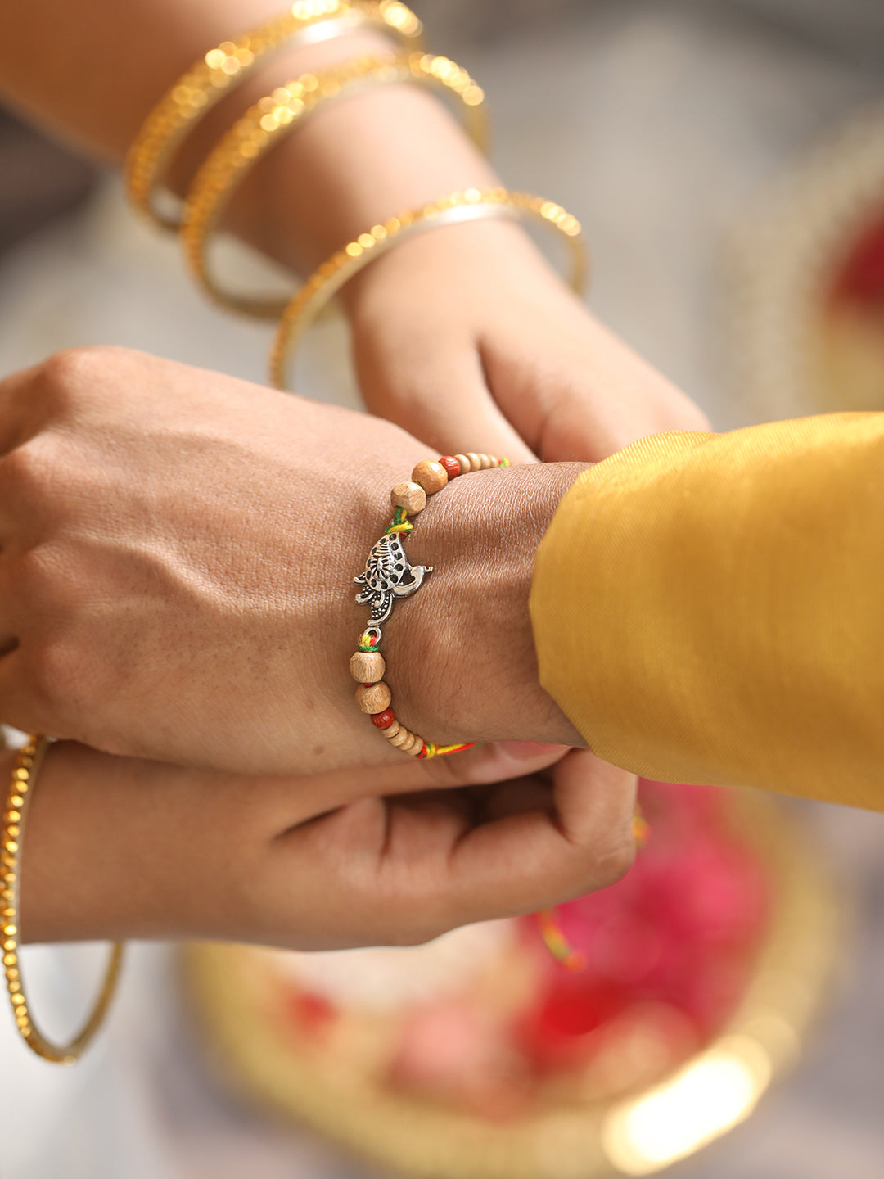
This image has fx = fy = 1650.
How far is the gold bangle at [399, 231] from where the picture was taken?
360 millimeters from the camera.

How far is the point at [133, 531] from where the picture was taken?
315 millimeters from the camera.

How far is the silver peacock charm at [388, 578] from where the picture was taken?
293 millimeters from the camera.

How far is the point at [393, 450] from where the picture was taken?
318 millimeters from the camera.

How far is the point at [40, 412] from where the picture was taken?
332 millimeters from the camera.

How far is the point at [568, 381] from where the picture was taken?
333 millimeters from the camera.

